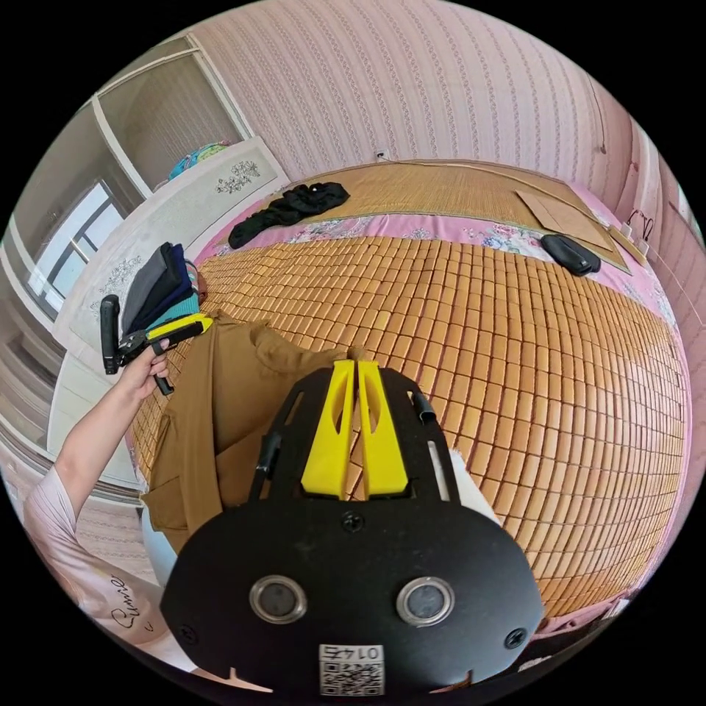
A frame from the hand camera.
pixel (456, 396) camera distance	235 mm.
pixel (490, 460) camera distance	188 mm.
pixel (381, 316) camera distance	324 mm.
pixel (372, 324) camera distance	322 mm.
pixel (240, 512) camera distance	43 mm.
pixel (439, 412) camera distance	233 mm.
